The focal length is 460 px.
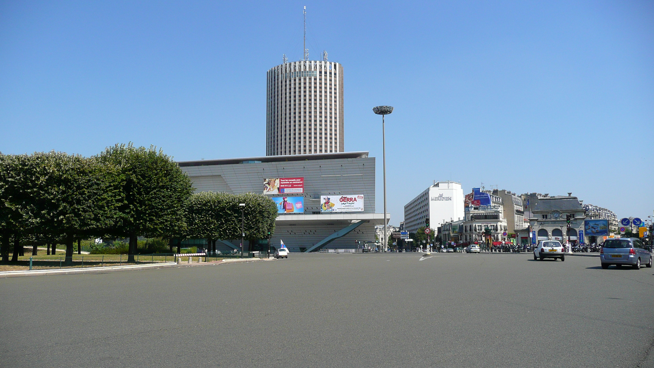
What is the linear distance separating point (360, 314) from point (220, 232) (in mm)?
50855

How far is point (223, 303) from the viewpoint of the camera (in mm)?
10883

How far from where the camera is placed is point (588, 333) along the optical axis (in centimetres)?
707

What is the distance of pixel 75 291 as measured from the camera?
1406cm

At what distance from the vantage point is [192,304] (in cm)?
1066

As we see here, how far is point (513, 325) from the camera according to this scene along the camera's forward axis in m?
7.75

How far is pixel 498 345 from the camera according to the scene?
6.36 m

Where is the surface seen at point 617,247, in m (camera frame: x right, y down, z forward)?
(13.84, 3.05, 22.08)

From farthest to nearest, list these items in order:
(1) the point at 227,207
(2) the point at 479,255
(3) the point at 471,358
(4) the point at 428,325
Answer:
(1) the point at 227,207 → (2) the point at 479,255 → (4) the point at 428,325 → (3) the point at 471,358

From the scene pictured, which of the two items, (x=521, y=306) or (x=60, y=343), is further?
(x=521, y=306)

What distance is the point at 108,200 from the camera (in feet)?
104

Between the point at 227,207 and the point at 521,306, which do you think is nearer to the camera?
the point at 521,306

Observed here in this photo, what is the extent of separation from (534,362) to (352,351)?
2214mm

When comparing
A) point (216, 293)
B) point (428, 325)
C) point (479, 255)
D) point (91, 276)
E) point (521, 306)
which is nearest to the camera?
point (428, 325)

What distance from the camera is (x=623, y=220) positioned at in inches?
1518

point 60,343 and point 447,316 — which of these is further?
point 447,316

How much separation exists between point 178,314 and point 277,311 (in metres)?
1.95

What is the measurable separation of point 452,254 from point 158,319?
5099 centimetres

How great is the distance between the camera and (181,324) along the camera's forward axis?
8.05 metres

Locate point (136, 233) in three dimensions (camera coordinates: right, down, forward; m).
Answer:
(-15.10, 3.89, 36.62)

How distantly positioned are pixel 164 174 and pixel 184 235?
2184 cm

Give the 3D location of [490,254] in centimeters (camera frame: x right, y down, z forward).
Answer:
(1793, 776, 5075)

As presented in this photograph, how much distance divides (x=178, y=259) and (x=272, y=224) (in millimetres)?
27542
